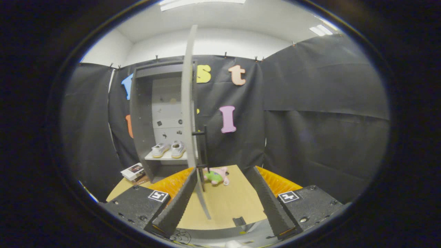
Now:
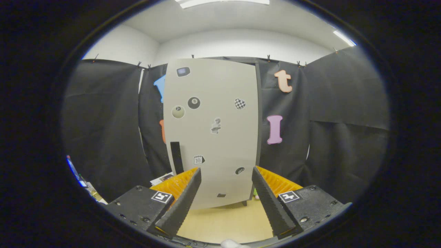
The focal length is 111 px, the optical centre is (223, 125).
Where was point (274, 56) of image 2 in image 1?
[231, 52]
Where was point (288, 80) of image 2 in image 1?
[242, 73]
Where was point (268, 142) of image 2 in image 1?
[222, 130]
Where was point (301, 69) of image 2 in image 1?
[258, 63]
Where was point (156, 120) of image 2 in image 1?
[123, 115]
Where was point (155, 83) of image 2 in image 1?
[122, 82]
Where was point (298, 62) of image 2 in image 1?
[255, 57]
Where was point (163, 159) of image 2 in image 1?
[131, 151]
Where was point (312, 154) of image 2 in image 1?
[269, 142]
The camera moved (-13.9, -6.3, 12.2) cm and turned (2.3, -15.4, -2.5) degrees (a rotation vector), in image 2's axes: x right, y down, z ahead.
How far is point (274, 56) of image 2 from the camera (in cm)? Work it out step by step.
Same point in image 1: (231, 52)
Lens distortion: too large to triangulate
Estimated depth ~ 88.3 cm
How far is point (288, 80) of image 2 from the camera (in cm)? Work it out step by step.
Same point in image 1: (242, 73)
Lens distortion: too large to triangulate
Estimated depth ~ 90.3 cm
